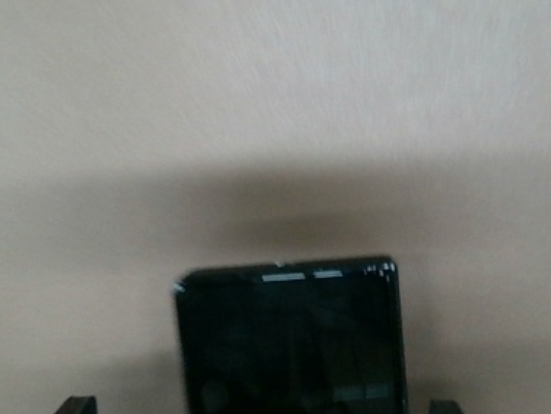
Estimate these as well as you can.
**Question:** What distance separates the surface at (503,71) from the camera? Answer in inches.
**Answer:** about 6.6 in

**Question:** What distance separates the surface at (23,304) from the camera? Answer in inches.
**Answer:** about 7.8 in

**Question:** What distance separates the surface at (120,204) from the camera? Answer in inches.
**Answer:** about 7.4 in

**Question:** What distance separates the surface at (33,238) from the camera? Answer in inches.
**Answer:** about 7.6 in

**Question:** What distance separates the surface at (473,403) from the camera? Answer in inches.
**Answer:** about 7.3 in

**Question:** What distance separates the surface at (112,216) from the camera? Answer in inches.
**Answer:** about 7.5 in

